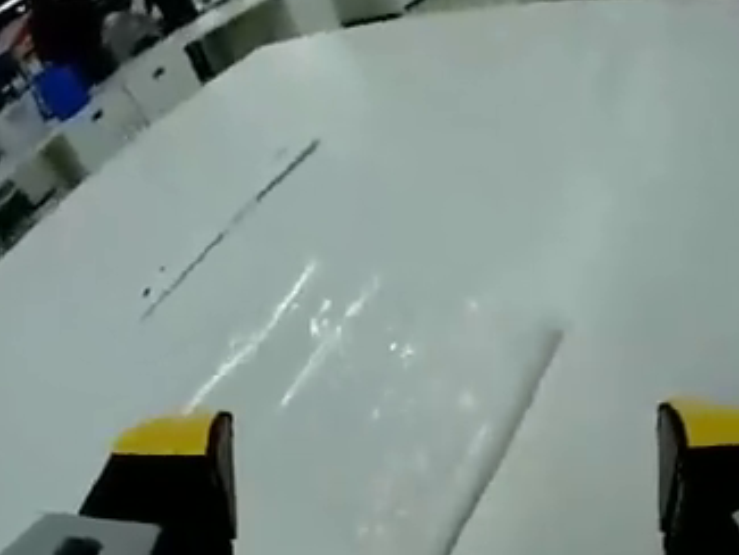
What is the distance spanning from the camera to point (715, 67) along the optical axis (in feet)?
1.230

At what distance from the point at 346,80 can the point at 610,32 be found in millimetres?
396

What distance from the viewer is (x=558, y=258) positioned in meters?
0.299

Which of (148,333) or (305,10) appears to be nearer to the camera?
(148,333)

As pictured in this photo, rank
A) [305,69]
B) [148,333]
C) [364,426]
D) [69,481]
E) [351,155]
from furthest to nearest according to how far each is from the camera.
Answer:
[305,69], [351,155], [148,333], [69,481], [364,426]

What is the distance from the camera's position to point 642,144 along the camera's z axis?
34.0cm

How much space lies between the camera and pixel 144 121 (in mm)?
2142

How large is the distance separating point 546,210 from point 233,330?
25.6 centimetres

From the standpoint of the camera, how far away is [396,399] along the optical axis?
0.273 m

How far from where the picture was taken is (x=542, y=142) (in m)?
0.395

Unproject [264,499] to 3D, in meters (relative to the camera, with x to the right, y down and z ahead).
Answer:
(-0.063, 0.129, 0.253)

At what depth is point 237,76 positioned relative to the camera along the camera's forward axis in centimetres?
101.3

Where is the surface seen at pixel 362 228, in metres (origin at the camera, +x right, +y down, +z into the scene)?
(-0.006, -0.041, 0.403)

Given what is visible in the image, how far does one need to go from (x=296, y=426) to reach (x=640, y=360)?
19.9cm

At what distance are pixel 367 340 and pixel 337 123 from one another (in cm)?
35.5

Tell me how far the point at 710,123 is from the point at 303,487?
414 millimetres

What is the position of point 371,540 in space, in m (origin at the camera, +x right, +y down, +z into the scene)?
(-0.003, 0.132, 0.217)

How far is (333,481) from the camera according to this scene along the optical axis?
249mm

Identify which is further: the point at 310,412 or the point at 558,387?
the point at 310,412

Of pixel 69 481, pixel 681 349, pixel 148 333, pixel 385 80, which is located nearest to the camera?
pixel 681 349

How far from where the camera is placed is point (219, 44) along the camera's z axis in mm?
3434

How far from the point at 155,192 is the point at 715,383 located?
696 millimetres
